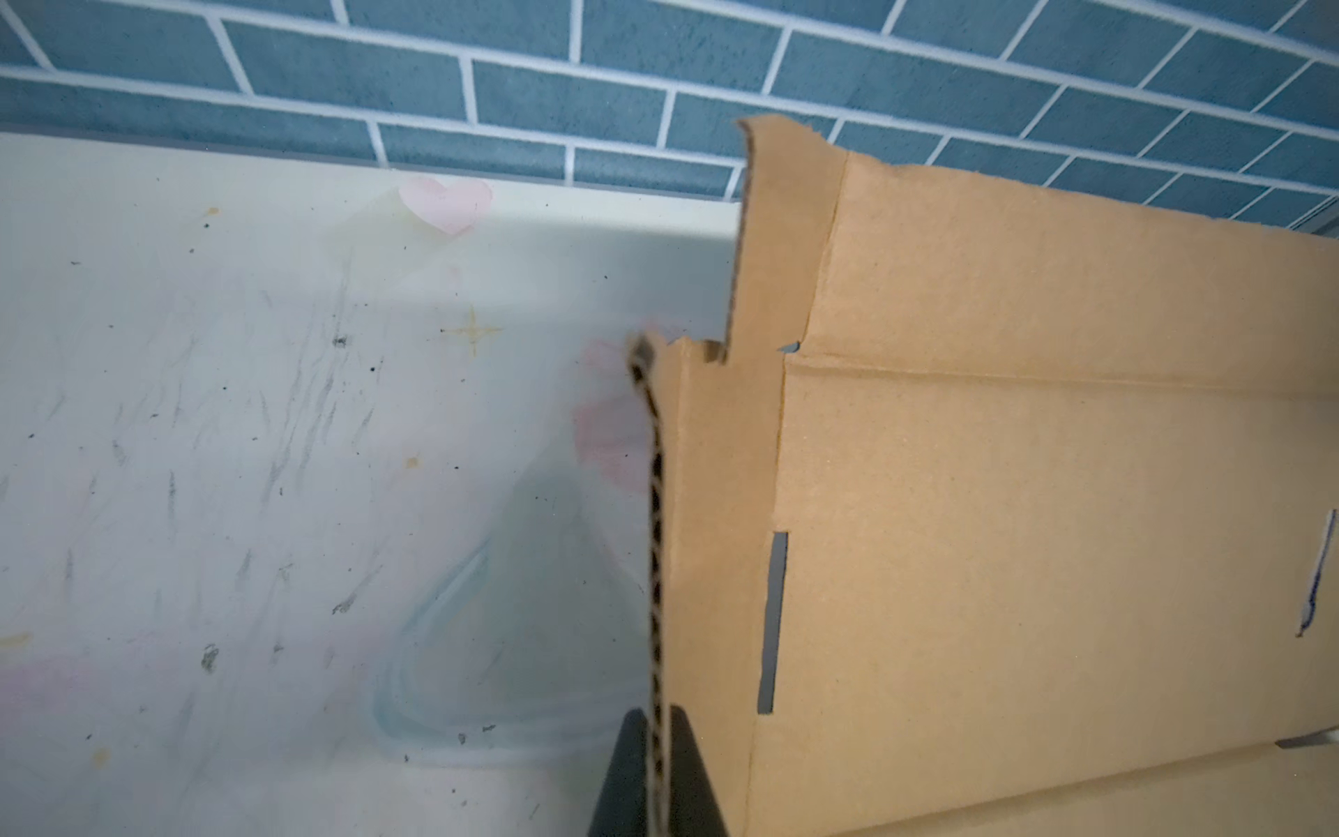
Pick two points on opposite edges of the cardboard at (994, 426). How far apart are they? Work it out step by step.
Actual span ≈ 21.3 cm
Opposite edges: (994, 178), (994, 799)
Span in pixels = 799 − 178 = 621 px
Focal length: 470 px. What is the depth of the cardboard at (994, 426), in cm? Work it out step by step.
Distance = focal length × actual span ÷ span in pixels = 470 × 21.3 ÷ 621 = 16.1 cm
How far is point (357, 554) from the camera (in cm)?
19.2
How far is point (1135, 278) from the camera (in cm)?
14.3
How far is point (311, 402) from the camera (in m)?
0.217
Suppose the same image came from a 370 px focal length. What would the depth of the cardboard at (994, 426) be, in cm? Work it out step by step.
Distance = focal length × actual span ÷ span in pixels = 370 × 21.3 ÷ 621 = 12.7 cm
